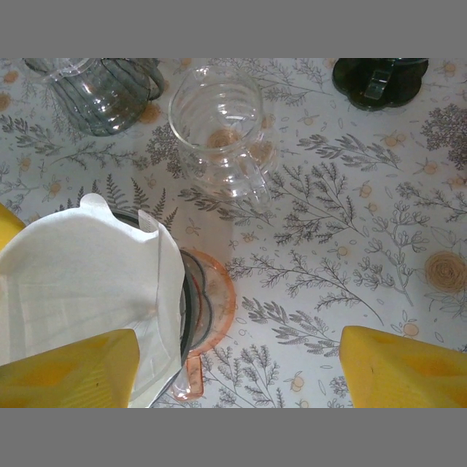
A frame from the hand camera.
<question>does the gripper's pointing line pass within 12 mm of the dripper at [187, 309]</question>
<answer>no</answer>
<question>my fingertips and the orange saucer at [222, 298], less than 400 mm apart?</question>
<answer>yes</answer>
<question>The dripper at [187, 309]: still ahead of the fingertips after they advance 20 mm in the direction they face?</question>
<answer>yes</answer>
